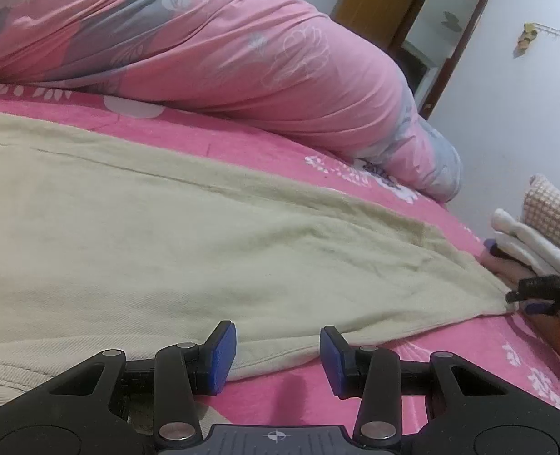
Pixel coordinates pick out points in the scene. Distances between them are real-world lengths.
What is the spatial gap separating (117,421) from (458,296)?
35.7 cm

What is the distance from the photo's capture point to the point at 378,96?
625 millimetres

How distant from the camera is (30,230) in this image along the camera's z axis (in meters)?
0.145

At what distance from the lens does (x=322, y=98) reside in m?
0.558

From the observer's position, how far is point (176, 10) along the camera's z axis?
36.4 cm

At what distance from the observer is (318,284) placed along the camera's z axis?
21.3 cm

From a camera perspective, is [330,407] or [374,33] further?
[374,33]

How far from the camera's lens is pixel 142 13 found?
34.2 cm

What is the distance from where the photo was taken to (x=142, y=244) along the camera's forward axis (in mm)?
177

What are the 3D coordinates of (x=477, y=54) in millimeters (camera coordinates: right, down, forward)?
(1167, -1057, 1601)

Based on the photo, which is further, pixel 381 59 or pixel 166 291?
pixel 381 59

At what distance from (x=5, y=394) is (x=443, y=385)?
0.137 m

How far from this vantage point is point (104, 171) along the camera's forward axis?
21.9 cm

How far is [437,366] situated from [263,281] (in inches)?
4.71

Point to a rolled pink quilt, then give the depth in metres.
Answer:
(186, 41), 0.401 metres

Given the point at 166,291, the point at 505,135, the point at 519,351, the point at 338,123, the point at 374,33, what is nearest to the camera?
the point at 166,291

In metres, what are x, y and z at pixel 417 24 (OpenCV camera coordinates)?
(1.122, -1.694, 2.290)

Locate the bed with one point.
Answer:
[328, 410]

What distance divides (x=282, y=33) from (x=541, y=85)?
1581 mm
